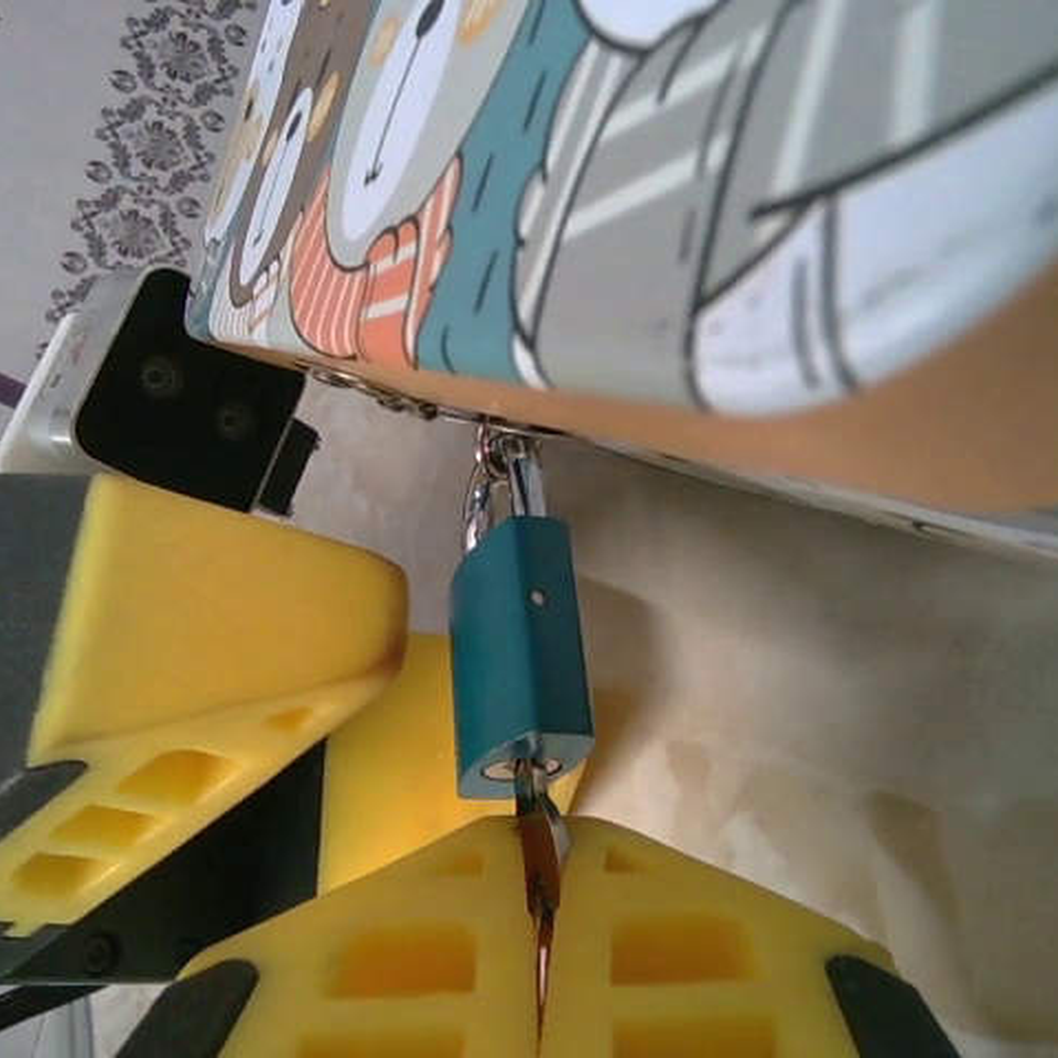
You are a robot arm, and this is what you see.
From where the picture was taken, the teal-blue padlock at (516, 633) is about 8.9 centimeters away.
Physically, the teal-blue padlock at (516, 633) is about 3.7 centimeters in length.
